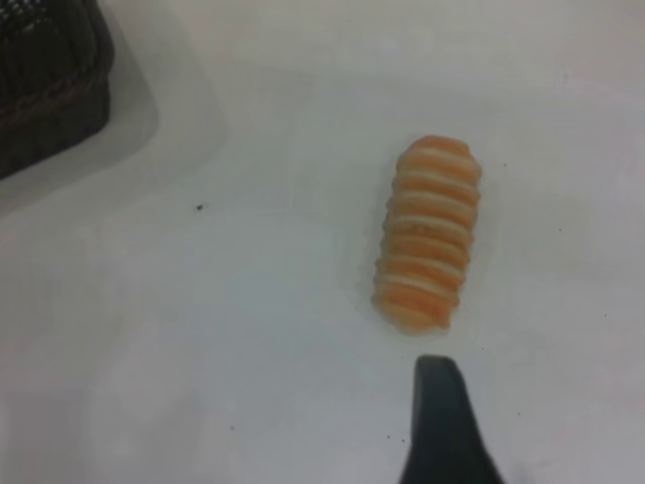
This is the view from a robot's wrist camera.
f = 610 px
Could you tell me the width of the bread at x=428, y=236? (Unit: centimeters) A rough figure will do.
Something like 6 cm.
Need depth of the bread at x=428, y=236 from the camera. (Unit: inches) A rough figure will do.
About 17 in.
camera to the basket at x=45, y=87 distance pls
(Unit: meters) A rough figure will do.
Roughly 0.46 m from the viewpoint.
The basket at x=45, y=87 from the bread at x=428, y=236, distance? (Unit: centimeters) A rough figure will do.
About 30 cm apart.
